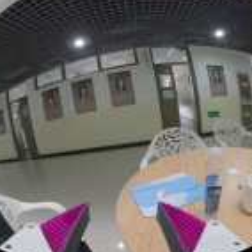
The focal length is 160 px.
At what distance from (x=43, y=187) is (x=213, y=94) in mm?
4817

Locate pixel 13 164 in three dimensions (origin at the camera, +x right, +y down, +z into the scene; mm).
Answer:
(-3937, 1186, 4234)

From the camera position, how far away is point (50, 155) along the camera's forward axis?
14.146 feet

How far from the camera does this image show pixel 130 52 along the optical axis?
3.85 m

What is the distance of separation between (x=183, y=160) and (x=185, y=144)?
27.09 inches

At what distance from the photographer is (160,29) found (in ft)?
8.65

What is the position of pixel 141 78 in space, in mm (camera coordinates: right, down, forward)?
(395, -1246, 3950)

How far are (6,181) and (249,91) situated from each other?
24.889ft

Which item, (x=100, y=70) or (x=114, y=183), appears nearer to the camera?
(x=114, y=183)

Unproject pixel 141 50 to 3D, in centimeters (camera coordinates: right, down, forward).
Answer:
(40.8, -205.4, 383.4)

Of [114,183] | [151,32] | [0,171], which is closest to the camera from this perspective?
[114,183]

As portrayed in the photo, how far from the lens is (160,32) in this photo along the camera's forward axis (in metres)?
2.81

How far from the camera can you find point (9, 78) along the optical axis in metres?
3.07

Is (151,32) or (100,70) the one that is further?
(100,70)

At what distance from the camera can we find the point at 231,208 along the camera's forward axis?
0.34 meters

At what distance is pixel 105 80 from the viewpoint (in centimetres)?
398.2

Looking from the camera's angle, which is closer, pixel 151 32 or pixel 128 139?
pixel 151 32

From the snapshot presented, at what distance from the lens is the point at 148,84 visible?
3.97 m

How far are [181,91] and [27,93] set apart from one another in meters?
4.56

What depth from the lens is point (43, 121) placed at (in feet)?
13.68

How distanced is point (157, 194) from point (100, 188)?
6.251ft

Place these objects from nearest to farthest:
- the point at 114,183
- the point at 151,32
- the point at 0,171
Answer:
the point at 114,183
the point at 151,32
the point at 0,171

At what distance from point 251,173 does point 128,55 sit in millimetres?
3989
